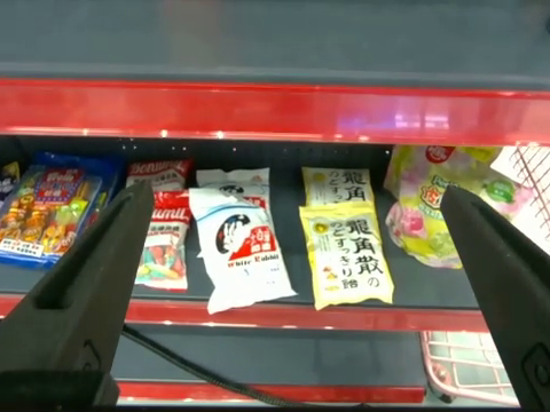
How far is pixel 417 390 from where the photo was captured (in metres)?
0.715

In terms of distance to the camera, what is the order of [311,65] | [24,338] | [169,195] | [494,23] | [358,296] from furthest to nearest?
[169,195], [358,296], [494,23], [311,65], [24,338]

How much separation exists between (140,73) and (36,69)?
0.219ft

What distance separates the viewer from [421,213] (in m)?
0.501

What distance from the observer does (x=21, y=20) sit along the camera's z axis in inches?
10.71

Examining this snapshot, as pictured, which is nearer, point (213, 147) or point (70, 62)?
point (70, 62)

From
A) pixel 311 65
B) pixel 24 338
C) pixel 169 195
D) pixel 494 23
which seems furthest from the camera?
pixel 169 195

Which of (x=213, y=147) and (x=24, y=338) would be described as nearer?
(x=24, y=338)

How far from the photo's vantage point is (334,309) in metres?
0.490

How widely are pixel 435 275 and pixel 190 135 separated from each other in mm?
427

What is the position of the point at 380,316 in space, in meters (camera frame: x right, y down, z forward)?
(0.139, 0.146, 0.497)

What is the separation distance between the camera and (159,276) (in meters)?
0.501

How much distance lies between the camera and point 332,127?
9.34 inches

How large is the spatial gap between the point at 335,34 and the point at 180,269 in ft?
1.213

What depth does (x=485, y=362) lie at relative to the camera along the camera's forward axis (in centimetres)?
75.0

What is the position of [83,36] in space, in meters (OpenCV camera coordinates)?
(-0.130, -0.115, 0.255)

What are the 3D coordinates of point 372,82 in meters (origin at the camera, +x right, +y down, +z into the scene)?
(0.058, -0.073, 0.226)

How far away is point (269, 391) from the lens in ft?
2.325

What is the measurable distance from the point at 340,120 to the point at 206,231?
1.040 ft

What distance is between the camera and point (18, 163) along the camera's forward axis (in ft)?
2.056

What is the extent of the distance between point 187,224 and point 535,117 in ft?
1.416

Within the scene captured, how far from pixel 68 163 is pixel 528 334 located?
25.62 inches

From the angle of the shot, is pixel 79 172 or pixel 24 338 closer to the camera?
pixel 24 338
